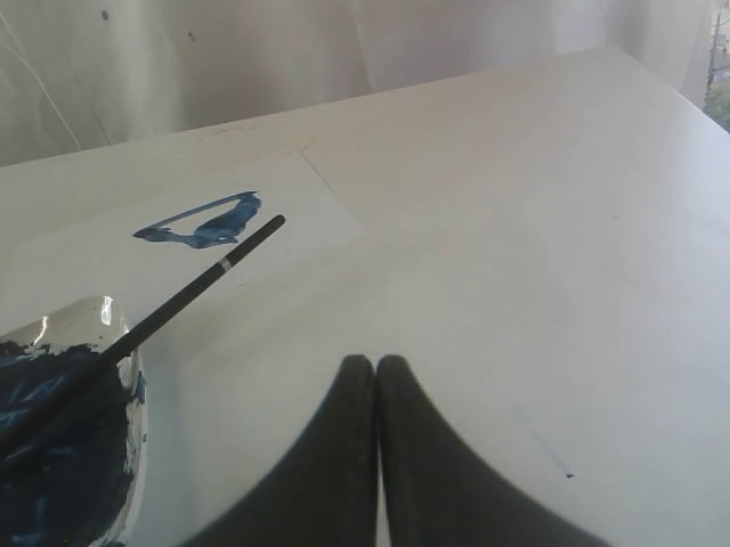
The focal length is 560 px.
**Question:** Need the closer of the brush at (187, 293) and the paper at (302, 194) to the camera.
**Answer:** Checking the brush at (187, 293) against the paper at (302, 194), the one with less depth is the brush.

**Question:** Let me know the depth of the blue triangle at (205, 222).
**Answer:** From where the picture was taken, the blue triangle at (205, 222) is about 52.1 cm away.

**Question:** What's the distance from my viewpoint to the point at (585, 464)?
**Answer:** The distance from the camera to the point at (585, 464) is 26.3 cm.

